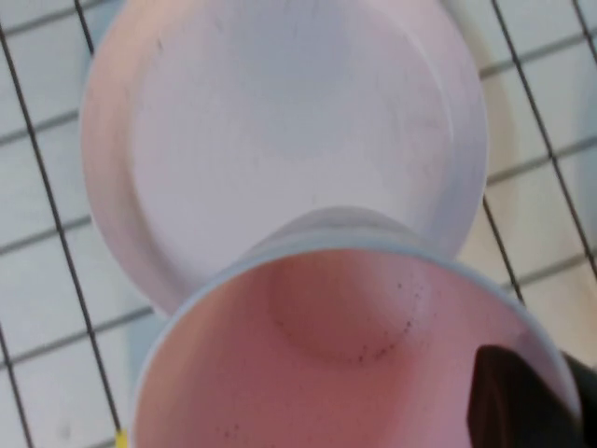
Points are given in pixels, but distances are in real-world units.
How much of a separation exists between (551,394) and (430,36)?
0.827 ft

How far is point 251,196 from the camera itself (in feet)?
0.994

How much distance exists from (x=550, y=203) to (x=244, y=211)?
0.545ft

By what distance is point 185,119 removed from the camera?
0.306m

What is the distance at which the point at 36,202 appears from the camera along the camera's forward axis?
0.312 meters

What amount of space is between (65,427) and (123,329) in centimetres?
5.8

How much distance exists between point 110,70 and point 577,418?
0.903 ft

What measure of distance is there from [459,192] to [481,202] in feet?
0.064

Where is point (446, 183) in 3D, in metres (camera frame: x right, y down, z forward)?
(0.083, -0.025, 0.302)

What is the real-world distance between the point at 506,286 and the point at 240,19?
0.205 metres

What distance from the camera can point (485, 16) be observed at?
31.9cm

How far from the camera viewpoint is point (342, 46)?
12.16 inches

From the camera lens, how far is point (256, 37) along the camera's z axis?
310 millimetres

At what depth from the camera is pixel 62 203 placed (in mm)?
312

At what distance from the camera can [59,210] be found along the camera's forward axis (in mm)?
312

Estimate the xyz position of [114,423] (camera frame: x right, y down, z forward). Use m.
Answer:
(-0.092, 0.101, 0.298)

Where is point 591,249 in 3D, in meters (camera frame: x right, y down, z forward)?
(0.163, 0.010, 0.308)

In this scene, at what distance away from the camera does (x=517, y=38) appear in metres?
0.318
